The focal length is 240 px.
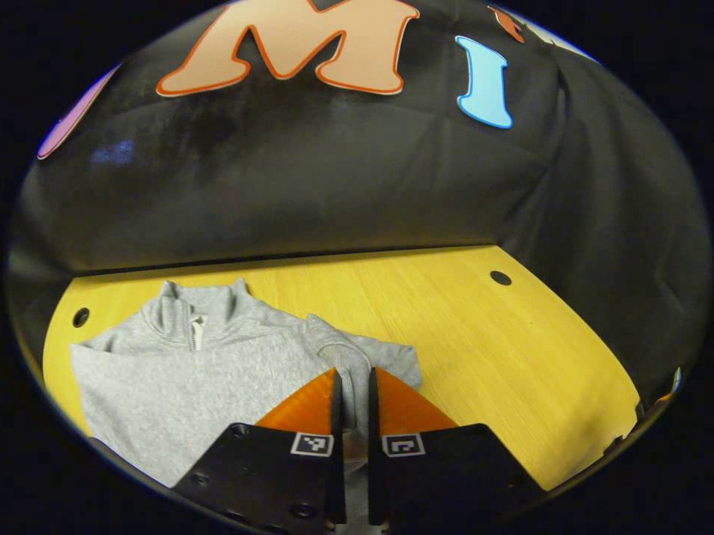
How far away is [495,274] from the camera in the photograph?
1.472 feet

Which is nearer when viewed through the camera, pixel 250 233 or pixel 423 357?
pixel 423 357

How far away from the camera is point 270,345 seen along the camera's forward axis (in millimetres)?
226

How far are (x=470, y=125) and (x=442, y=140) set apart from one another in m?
0.08

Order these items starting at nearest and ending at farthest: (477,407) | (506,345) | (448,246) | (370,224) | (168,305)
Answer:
(477,407)
(168,305)
(506,345)
(370,224)
(448,246)

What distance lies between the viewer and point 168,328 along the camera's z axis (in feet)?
0.71

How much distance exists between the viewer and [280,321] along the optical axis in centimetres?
26.3

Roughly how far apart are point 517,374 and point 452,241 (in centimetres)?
33.9

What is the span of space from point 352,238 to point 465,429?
1.164 feet

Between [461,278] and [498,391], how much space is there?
0.835 ft

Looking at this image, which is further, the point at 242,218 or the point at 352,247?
the point at 352,247

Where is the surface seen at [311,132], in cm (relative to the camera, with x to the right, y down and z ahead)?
(-6.1, -20.5, 26.6)

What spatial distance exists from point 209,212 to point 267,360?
0.25 metres

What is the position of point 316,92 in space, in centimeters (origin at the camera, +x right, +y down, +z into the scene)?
(-5.3, -25.8, 22.5)

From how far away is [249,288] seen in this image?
325 mm

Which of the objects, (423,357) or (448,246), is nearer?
(423,357)

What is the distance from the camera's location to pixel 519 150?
0.37 metres

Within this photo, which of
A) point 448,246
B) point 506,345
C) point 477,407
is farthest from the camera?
point 448,246

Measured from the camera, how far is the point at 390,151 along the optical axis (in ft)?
1.01

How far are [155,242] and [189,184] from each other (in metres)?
0.12

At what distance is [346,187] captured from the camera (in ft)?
1.08

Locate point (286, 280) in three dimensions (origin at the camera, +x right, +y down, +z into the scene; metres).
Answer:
(-0.108, 0.022, 0.353)

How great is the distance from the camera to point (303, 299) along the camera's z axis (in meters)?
0.33
